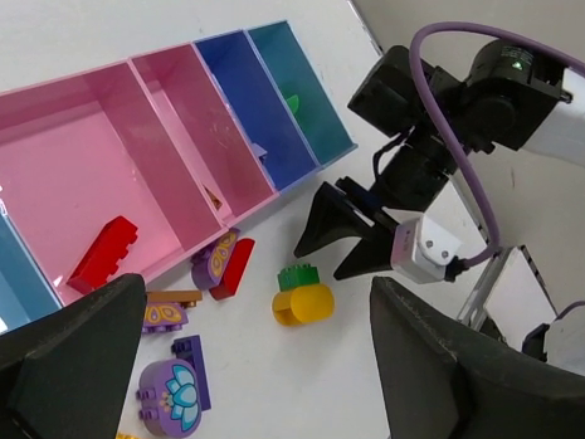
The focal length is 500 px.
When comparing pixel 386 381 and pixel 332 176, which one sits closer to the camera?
pixel 386 381

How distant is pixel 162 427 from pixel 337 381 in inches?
9.20

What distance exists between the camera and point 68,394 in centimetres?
9.7

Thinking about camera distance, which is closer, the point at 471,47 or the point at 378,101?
the point at 378,101

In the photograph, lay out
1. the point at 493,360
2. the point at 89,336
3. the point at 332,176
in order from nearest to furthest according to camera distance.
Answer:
1. the point at 493,360
2. the point at 89,336
3. the point at 332,176

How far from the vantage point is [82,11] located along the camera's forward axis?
18.78 inches

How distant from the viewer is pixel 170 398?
0.39 m

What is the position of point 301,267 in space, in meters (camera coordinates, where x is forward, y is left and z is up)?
(0.531, -0.009, -0.051)

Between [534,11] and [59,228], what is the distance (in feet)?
2.39

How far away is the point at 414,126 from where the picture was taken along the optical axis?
0.46 meters

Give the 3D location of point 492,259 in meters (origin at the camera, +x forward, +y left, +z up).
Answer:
(0.885, -0.353, -0.071)

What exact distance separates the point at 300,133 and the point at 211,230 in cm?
15.7

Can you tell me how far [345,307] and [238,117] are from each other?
0.846 ft

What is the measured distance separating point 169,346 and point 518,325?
0.65 metres

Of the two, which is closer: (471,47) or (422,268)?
(422,268)

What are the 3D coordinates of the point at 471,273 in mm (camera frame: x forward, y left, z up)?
(817, -292, -89)

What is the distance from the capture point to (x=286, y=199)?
1.925 ft

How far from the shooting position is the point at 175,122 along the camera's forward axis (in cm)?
50.7

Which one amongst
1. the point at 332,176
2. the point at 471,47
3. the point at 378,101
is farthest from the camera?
the point at 471,47

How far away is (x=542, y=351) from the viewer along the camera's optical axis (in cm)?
64.8

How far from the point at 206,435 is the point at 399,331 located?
1.242 feet

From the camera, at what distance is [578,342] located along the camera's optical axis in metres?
0.58

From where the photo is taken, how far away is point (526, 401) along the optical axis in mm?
57
